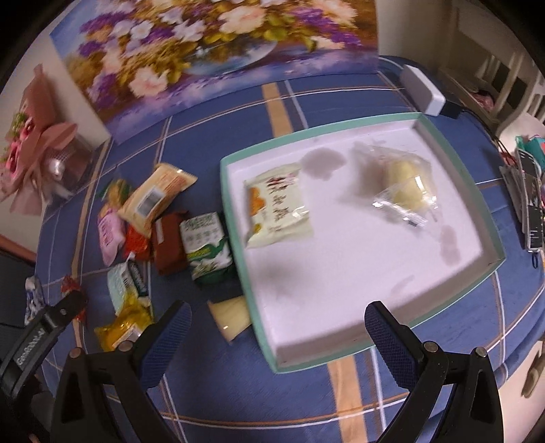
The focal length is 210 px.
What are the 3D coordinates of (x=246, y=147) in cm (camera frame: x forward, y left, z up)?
(26.8, 4.1, 12.8)

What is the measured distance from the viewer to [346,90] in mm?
281

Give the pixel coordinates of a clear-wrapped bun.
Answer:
[406,185]

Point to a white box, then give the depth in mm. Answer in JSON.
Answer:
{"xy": [422, 89], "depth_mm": 219}

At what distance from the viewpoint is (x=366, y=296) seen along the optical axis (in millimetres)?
185

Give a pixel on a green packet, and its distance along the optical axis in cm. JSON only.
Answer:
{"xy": [205, 247], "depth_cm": 19.7}

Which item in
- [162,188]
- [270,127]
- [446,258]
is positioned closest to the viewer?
[446,258]

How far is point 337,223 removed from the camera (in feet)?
0.694

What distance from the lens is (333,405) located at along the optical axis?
0.511 feet

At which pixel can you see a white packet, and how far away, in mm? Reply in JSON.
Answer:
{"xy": [277, 204], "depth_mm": 207}

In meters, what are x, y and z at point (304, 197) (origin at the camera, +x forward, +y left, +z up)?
(0.227, -0.031, 0.047)

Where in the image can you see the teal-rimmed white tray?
[238,218]

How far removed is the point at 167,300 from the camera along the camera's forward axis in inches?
8.65

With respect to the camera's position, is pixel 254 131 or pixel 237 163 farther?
pixel 254 131

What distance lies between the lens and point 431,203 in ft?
0.524

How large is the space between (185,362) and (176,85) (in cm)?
44.9

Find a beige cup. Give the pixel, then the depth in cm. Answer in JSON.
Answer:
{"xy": [231, 314], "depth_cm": 17.5}

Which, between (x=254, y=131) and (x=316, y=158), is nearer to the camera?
(x=316, y=158)

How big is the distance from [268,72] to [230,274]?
355 millimetres

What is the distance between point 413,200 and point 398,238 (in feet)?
0.155

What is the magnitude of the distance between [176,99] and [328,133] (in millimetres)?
309

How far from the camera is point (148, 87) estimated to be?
265mm

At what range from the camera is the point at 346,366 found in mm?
168
